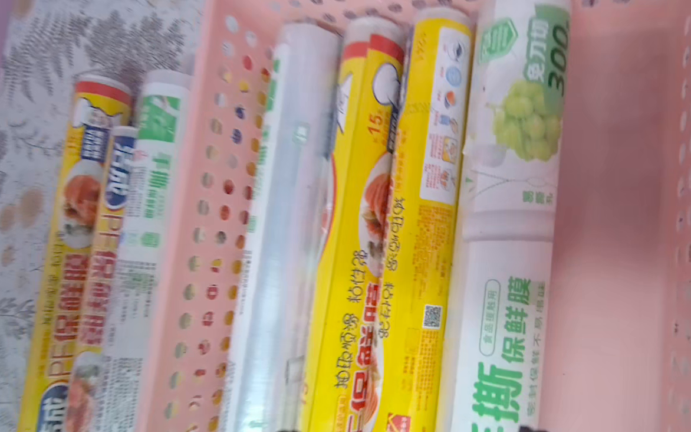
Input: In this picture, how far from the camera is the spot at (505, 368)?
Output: approx. 163 mm
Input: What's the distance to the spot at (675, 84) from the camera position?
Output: approx. 182 mm
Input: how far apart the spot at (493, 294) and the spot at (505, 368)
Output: approx. 30 mm
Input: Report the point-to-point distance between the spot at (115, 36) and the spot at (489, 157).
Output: approx. 416 mm
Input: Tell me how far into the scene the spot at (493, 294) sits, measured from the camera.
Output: approx. 169 mm
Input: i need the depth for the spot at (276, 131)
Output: approx. 253 mm
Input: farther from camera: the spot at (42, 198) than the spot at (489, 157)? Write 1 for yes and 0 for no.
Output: 1
